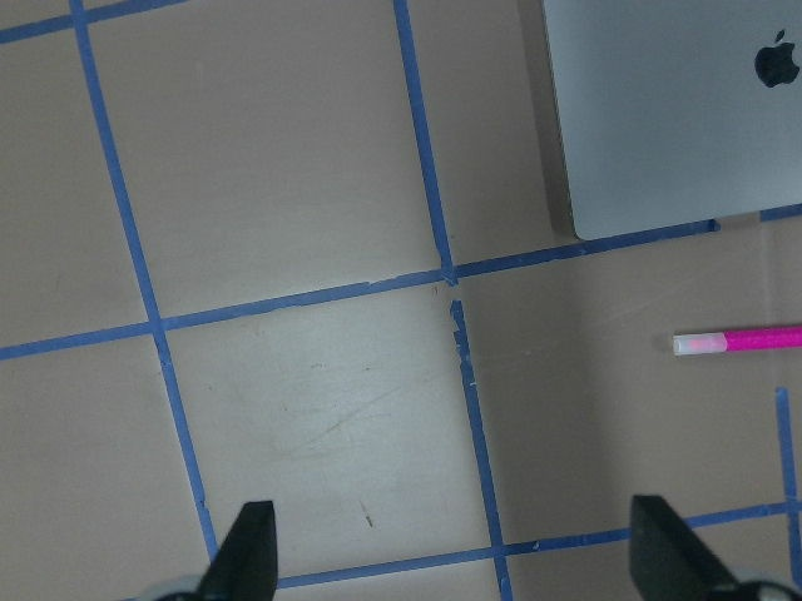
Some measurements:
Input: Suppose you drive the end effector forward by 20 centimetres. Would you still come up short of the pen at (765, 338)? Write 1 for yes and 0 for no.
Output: 1
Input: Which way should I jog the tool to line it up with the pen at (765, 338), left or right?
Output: right
